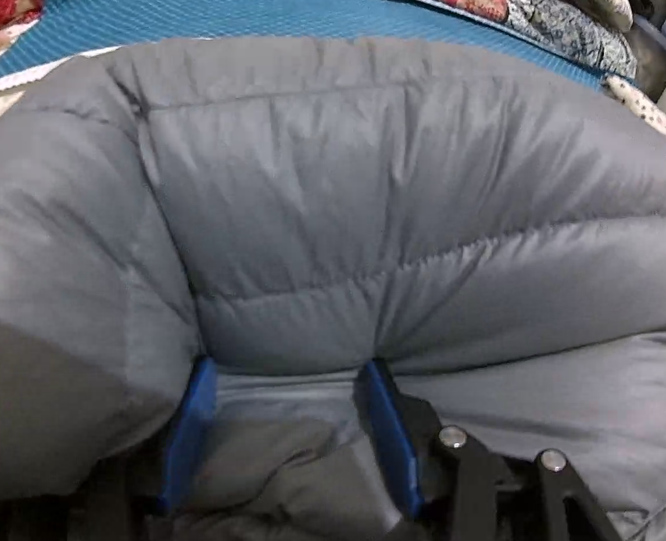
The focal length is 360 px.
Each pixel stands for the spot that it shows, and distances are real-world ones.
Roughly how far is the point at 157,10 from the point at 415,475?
18.47 inches

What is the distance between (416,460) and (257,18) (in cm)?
39.8

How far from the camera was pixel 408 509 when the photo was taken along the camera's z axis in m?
0.061

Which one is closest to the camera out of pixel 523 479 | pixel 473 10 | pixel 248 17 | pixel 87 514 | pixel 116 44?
pixel 87 514

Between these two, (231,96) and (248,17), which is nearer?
(231,96)

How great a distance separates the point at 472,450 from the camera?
0.067 meters

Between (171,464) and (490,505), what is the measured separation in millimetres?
64

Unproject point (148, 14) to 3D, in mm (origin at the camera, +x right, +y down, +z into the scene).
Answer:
(-198, -300, 291)

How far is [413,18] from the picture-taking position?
0.394 meters

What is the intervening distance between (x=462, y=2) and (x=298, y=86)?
599mm

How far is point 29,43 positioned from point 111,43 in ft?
0.563

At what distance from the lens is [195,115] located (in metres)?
0.076

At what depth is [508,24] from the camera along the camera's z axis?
47.5 centimetres

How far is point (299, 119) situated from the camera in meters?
0.079

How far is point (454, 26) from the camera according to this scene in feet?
1.376

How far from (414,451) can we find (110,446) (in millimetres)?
67

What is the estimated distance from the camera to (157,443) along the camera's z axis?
6.5cm

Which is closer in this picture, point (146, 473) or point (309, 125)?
point (146, 473)

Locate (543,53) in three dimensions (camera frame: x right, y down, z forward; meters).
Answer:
(0.398, -0.393, 0.481)

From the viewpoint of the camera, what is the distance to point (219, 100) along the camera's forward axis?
7.7 centimetres

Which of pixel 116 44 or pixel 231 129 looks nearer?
pixel 231 129

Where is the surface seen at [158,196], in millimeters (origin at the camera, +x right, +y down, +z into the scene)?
(-42, -19, 79)

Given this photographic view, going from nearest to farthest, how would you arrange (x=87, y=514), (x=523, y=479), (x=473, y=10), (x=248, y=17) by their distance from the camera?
(x=87, y=514)
(x=523, y=479)
(x=248, y=17)
(x=473, y=10)
